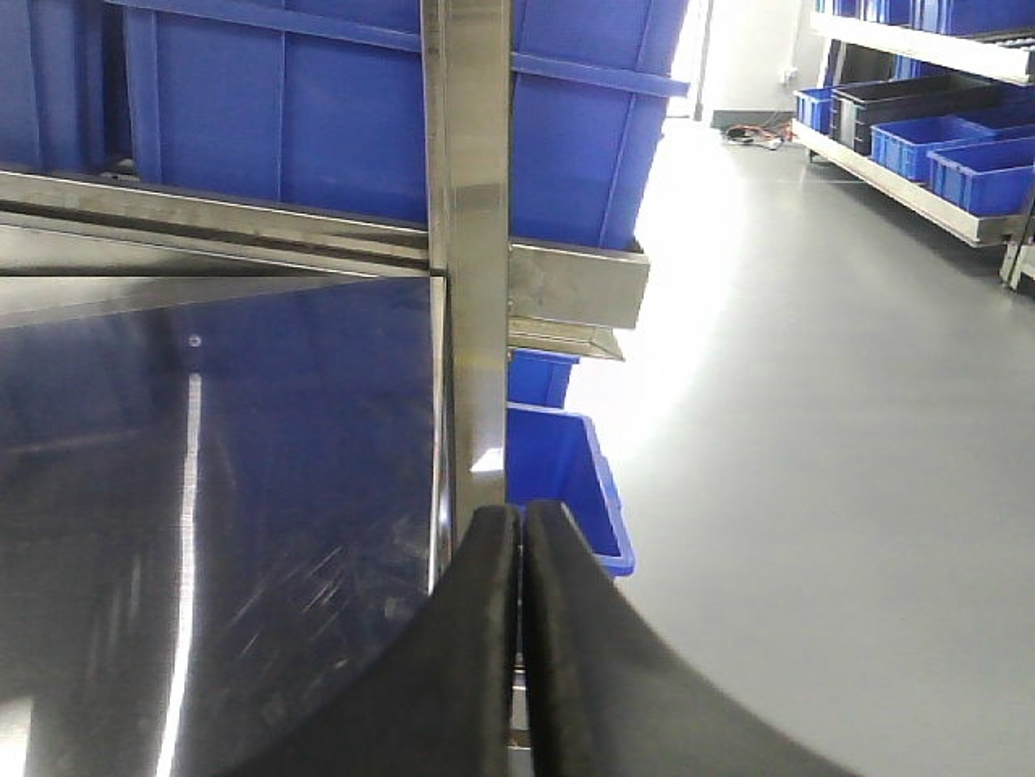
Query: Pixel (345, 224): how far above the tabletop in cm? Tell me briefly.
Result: Its height is 3.2 centimeters.
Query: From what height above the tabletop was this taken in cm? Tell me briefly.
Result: The camera is at 22.1 centimeters.
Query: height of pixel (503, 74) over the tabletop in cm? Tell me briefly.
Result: Its height is 15.8 centimeters.
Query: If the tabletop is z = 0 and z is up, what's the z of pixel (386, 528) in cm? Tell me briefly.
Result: Its height is 0.0 centimeters.
